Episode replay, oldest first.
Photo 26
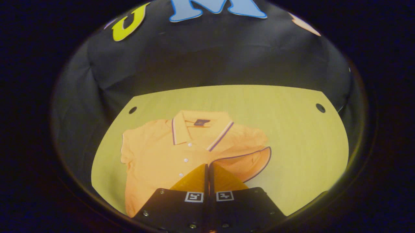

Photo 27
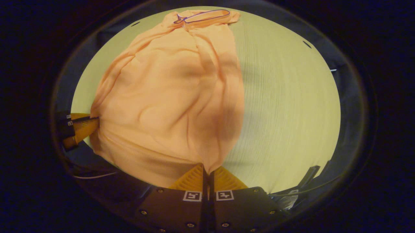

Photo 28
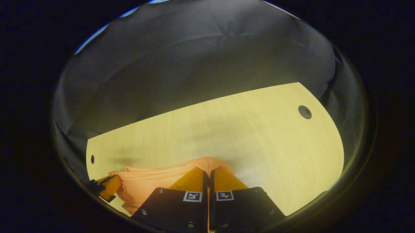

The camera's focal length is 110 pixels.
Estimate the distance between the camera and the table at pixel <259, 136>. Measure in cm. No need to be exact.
21cm
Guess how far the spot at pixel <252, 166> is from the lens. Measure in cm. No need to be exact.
17cm
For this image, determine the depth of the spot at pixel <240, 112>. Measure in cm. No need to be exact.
27cm
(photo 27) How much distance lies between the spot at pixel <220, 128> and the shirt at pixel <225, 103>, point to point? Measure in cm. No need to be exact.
3cm
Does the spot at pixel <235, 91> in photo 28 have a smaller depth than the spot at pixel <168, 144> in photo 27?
nope
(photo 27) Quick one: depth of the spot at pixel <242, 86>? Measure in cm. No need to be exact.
13cm
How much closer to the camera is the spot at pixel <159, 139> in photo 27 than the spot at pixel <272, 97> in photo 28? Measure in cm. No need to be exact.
16cm
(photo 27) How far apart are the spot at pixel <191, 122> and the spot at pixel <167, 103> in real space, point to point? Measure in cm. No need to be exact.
4cm
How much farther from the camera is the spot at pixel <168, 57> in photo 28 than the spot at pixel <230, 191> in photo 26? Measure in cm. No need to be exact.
12cm
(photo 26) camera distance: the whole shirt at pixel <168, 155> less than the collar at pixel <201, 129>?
yep
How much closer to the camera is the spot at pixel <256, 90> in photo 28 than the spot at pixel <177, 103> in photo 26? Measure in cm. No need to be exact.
8cm
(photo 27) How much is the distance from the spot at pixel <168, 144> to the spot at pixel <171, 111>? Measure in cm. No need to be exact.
5cm
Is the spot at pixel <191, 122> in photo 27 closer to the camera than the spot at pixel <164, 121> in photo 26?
yep
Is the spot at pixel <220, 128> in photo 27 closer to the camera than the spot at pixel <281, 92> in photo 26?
yep
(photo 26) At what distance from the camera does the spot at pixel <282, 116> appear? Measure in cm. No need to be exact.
25cm
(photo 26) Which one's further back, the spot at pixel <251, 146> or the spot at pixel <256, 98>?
the spot at pixel <256, 98>
